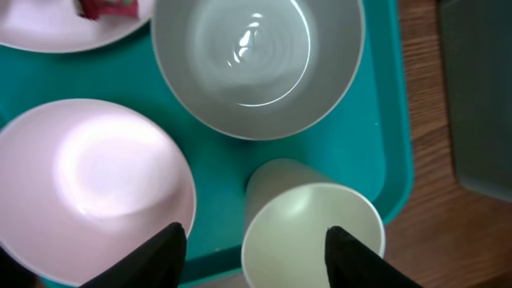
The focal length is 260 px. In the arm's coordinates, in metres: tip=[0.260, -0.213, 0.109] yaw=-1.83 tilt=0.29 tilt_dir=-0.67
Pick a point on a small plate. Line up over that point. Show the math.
Small plate: at (43, 27)
Going straight down, the gripper lands at: (238, 160)
Offset right in the picture ≈ -0.125 m
Offset up in the picture ≈ 0.092 m
Picture right, in the arm's axes = (cos(yaw), sin(yaw)) = (cos(-1.83), sin(-1.83)) = (-0.256, -0.967)
Picture up, in the arm's axes = (-sin(yaw), cos(yaw)) = (0.967, -0.256)
Move = offset right × picture right + offset up × picture up = -0.125 × (-0.256, -0.967) + 0.092 × (0.967, -0.256) = (0.121, 0.097) m
Target = tip + move = (0.260, -0.213) + (0.121, 0.097) = (0.381, -0.116) m
Distance to move = √(0.121² + 0.097²) = 0.155 m
Lined up to begin with (within 0.02 m)? 0.155 ≥ 0.02, so no
